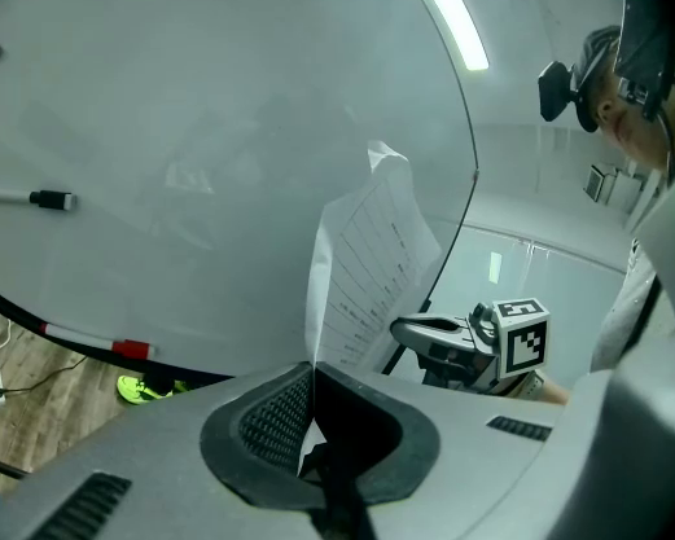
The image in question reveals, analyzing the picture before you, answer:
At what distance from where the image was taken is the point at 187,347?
164 millimetres

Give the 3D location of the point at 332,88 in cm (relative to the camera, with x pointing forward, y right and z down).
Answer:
(18.3, 0.1, -21.5)

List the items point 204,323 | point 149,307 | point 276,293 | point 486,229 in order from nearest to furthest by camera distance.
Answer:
point 149,307
point 204,323
point 276,293
point 486,229

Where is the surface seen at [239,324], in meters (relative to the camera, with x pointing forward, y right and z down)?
(0.200, -0.111, 0.063)

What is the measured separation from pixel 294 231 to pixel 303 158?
81 mm

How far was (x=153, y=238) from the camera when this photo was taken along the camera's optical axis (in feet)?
0.395

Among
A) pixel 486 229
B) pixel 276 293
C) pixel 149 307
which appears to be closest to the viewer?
pixel 149 307

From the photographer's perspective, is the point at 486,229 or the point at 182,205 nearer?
the point at 182,205

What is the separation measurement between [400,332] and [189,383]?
10.64 inches

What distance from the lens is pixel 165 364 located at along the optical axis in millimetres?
150

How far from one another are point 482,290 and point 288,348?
79.20 inches

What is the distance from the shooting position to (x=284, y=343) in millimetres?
255

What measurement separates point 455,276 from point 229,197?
211.3 cm

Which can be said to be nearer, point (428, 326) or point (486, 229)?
point (428, 326)

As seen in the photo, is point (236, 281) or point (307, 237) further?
point (307, 237)

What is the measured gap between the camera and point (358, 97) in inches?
8.27

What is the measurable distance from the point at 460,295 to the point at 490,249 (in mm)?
543

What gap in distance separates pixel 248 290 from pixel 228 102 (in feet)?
0.616

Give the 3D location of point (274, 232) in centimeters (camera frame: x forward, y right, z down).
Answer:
(19.7, -6.7, -4.0)

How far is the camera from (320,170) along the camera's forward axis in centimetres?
21.0

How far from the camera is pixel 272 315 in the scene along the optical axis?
0.746 ft

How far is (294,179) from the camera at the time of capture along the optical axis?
19.3cm

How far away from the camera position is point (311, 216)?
22.1 cm
